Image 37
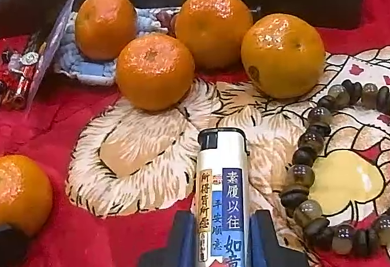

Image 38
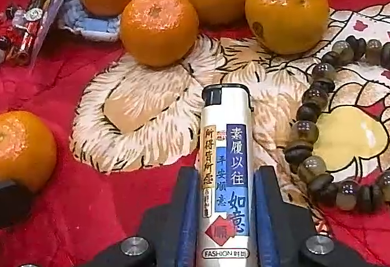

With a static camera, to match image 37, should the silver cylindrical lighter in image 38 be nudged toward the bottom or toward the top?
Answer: Toward the bottom
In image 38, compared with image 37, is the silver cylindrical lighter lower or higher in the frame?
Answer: Higher
